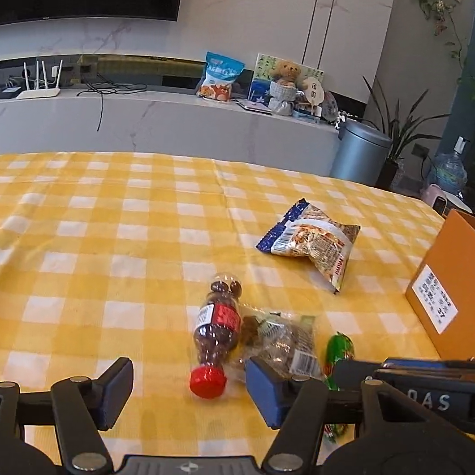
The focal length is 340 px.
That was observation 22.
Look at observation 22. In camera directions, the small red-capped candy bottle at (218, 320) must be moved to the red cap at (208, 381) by 1 centimetre to the left, 3 centimetres down and 2 centimetres back.
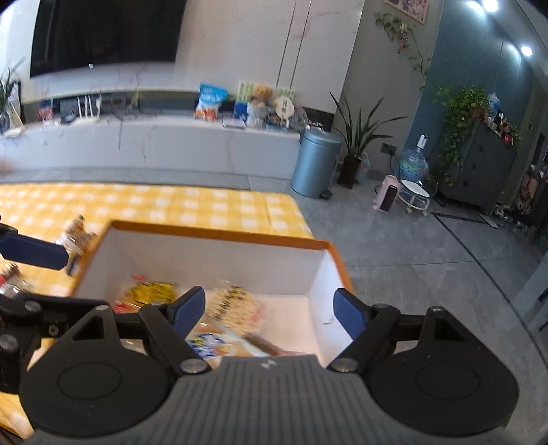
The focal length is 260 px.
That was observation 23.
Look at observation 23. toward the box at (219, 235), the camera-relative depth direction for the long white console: closer
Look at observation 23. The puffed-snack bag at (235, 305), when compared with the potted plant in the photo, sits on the left.
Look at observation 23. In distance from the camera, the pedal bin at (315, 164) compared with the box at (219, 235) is farther.
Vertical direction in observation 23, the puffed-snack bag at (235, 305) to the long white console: up.
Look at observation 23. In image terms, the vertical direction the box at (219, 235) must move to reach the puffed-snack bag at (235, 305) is down.
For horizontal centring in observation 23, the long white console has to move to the right.
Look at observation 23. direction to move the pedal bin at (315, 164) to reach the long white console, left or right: left
